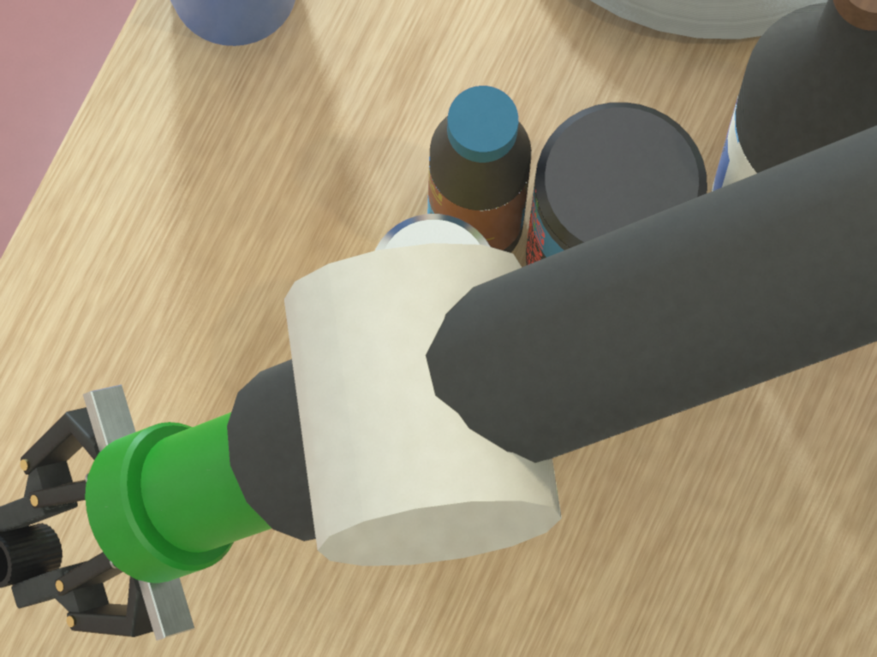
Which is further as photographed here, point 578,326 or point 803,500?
point 803,500

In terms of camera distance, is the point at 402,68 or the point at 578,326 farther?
the point at 402,68

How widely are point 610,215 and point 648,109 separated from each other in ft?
0.172

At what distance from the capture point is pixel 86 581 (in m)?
1.291

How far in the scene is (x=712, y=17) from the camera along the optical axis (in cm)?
150.3

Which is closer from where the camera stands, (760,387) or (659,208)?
(659,208)

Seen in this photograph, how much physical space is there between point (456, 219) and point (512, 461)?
0.815 feet

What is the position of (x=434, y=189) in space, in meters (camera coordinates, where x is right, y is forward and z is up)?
(-0.002, 1.417, 0.061)

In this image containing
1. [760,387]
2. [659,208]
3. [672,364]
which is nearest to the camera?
[672,364]

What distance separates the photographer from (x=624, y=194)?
4.522 feet

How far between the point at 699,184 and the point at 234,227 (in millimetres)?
232

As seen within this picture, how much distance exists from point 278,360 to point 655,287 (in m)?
0.422

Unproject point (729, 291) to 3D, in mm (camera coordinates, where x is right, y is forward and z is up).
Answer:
(95, 1059, 12)

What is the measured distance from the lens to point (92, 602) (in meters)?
1.306

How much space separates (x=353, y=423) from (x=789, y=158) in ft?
0.874

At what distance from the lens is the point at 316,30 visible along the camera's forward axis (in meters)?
1.517

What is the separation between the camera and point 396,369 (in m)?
1.122

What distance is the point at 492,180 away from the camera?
1.384 m

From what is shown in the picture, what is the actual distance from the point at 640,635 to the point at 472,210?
204 mm

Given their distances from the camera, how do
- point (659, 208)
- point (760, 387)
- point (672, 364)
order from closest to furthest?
point (672, 364)
point (659, 208)
point (760, 387)

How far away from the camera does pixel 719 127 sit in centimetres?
150.6

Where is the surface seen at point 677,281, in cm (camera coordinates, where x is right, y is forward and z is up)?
(7.9, 106.9, 1.6)

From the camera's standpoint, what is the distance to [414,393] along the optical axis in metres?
1.120
